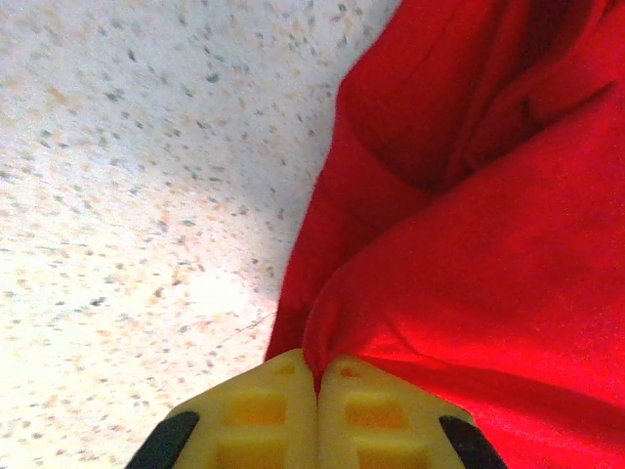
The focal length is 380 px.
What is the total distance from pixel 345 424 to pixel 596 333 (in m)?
0.114

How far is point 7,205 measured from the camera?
145mm

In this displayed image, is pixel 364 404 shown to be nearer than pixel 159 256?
Yes

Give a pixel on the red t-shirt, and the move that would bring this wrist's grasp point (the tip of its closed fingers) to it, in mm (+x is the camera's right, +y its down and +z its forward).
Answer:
(470, 225), offset (49, -37, 27)

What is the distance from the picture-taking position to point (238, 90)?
5.02 inches

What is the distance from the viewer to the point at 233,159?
5.25 inches

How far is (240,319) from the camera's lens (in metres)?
0.148

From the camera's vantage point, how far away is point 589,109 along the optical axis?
0.373 feet

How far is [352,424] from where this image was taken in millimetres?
62

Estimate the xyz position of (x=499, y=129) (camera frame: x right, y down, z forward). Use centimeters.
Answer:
(5.9, -3.3, 12.0)

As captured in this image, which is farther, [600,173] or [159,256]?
[159,256]

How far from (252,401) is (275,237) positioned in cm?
7.5

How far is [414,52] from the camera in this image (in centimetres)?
11.7

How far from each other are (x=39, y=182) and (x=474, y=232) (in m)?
0.156

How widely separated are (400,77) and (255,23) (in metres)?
0.050

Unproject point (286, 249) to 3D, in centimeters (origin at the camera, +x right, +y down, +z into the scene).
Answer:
(-0.9, 0.6, 14.0)

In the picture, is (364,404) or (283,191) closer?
(364,404)

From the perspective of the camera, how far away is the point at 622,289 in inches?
4.92
